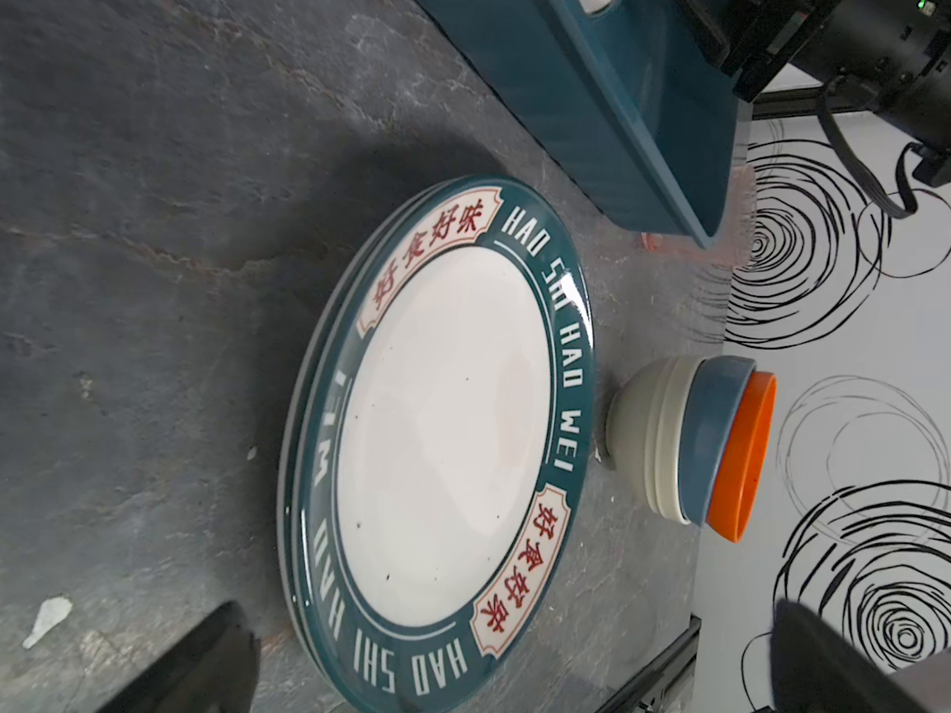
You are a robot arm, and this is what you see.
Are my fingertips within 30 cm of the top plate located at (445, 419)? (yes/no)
yes
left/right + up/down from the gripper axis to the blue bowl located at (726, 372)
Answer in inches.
right by 5.8 in and down by 4.5 in
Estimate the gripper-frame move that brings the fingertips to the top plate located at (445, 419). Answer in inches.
left by 1.1 in, down by 2.4 in and forward by 5.3 in
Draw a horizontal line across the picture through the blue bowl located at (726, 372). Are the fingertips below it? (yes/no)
yes
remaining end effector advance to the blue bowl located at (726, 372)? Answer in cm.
roughly 25.3 cm
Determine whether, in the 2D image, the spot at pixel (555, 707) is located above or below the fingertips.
below
